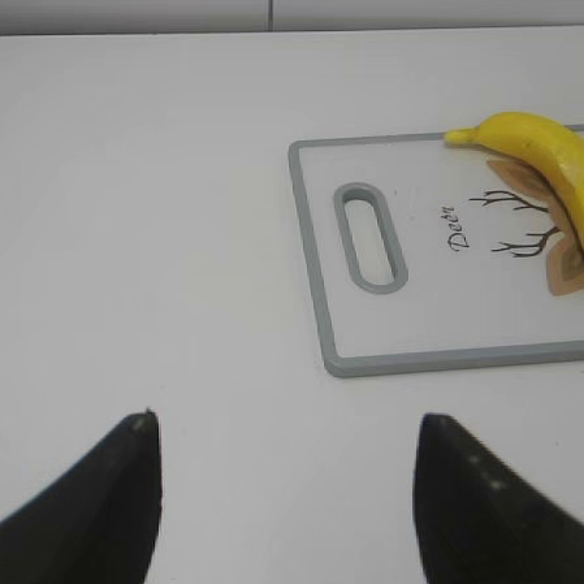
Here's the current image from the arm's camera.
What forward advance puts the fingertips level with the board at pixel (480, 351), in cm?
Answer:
26.3 cm
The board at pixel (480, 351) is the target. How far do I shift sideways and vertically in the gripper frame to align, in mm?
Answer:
125 mm right, 103 mm down
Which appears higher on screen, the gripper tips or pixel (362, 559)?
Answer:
the gripper tips
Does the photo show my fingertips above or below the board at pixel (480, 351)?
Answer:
below
